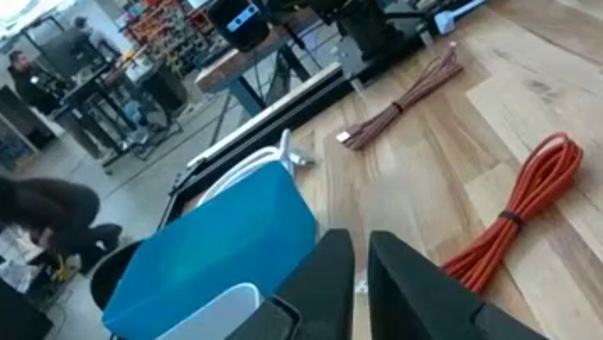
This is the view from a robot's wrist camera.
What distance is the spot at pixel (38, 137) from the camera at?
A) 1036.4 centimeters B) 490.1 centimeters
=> B
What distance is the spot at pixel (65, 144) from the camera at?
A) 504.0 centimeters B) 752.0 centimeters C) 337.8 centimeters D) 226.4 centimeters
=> A
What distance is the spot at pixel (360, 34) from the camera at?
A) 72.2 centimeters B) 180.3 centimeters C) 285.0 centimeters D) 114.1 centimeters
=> A
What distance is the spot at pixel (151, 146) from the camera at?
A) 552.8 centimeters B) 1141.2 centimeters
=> A
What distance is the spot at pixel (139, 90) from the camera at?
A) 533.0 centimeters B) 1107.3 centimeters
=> A
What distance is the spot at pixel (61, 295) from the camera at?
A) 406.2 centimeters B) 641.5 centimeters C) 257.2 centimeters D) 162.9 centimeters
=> A
